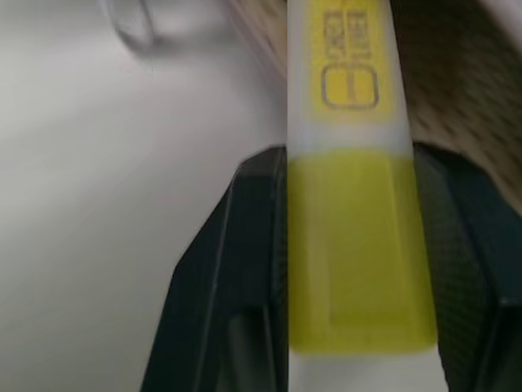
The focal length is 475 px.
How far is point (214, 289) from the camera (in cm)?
6.1
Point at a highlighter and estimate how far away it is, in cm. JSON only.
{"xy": [347, 204], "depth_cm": 8.4}
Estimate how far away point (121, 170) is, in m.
0.15
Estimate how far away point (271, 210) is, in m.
0.07
